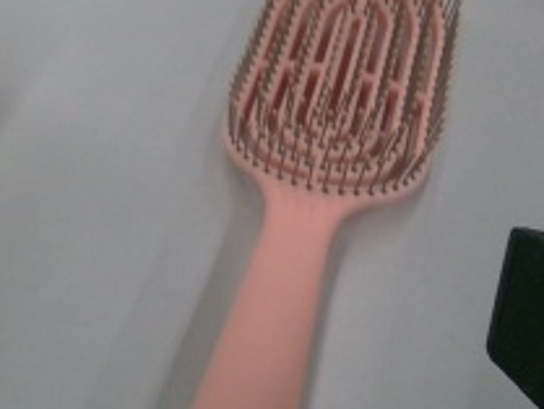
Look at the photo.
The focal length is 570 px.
Tell me the distance between the camera and the pink brush @ (324, 188).
a: 62.7 cm
b: 18.2 cm
c: 116.3 cm
d: 33.8 cm
b
Estimate depth: the surface at (121, 261).
a: 90.4 cm
b: 31.5 cm
c: 53.4 cm
d: 18.6 cm
d
Need depth of the surface at (326, 186) from the camera.
a: 18.3 cm
b: 57.7 cm
c: 32.5 cm
d: 102.3 cm
a
Tell me if the surface at (521, 19) is farther away than the surface at (501, 246).
a: Yes
b: No
a
Guess how far the surface at (503, 45) is from the lens.
a: 12.9 cm
b: 24.5 cm
b
How much distance separates the camera from the surface at (360, 217)?
a: 9.9 cm
b: 14.1 cm
c: 20.2 cm
d: 6.9 cm
c
Next, the distance between the surface at (118, 170) and the pink brush @ (324, 188).
a: 7.6 cm
b: 4.7 cm
c: 1.8 cm
d: 2.9 cm
a
